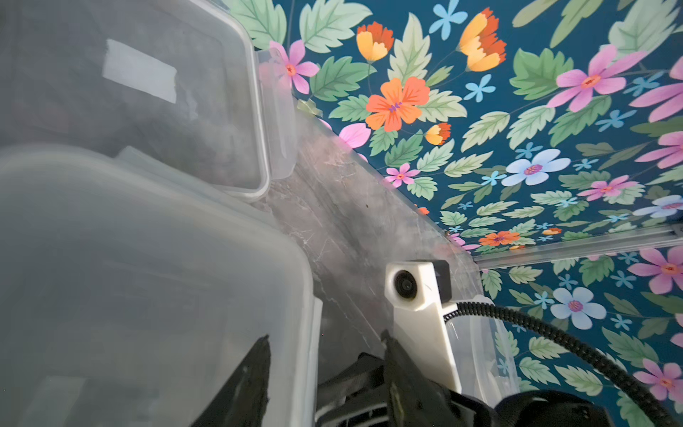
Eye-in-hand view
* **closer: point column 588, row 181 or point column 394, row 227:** point column 394, row 227
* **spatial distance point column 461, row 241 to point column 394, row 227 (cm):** 25.7
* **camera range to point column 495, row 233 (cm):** 57.5
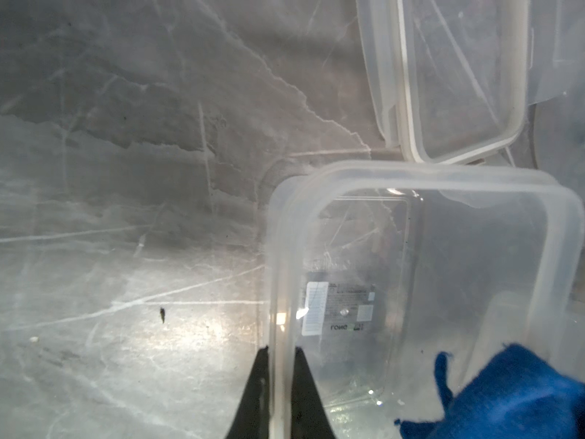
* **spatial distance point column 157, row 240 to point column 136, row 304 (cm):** 3.2
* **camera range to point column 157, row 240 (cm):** 12.0
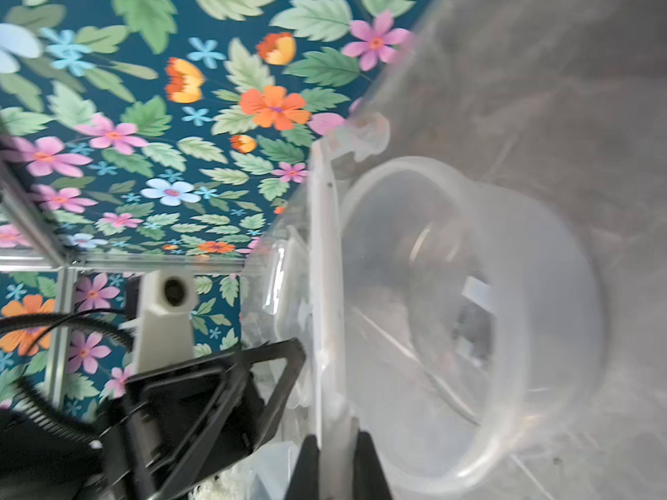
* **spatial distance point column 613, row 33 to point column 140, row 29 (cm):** 33.7
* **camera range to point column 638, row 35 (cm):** 15.7
